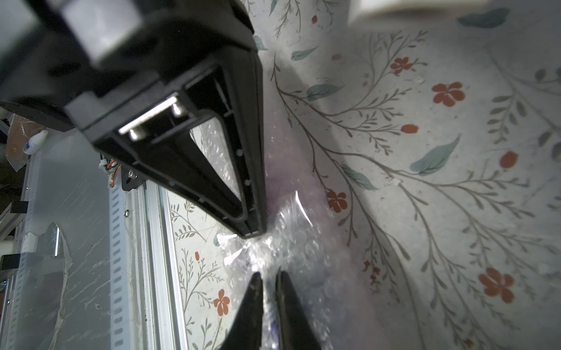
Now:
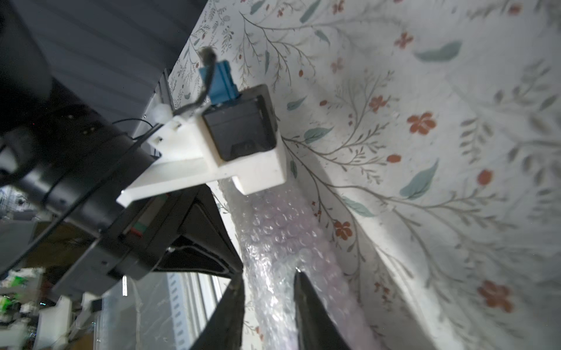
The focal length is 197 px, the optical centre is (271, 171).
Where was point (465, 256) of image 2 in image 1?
[472, 241]
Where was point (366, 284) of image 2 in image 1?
[354, 262]
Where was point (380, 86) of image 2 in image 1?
[408, 46]
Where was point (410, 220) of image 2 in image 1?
[416, 198]
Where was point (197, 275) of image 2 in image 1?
[149, 234]
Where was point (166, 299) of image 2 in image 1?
[104, 261]
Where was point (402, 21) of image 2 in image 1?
out of view
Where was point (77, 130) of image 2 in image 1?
moved
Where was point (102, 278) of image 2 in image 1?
moved
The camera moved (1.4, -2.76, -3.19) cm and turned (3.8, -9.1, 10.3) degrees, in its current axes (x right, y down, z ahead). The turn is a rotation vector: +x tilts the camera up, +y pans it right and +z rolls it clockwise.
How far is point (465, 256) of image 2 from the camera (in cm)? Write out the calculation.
In image 1: (472, 241)
Lens distortion: small
Corrected for the turn = (472, 241) rotated by (-3.8, 9.1, -10.3) degrees = (569, 223)
Disparity in x = 569 − 465 = 104 px
Pixels from centre = 569 − 271 = 298 px
Depth = (focal length × move right − pixels from centre × move ahead) ÷ disparity = (197 × 1.4 − 298 × (-3.19)) ÷ 104 = (275.8 − (-950.62)) ÷ 104 = 1226.42 ÷ 104 = 11.8 cm
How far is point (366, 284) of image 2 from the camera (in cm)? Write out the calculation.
In image 1: (354, 262)
Lens distortion: small, but non-square pixels can throw off triangulation
Depth by eye ≈ 15.1 cm
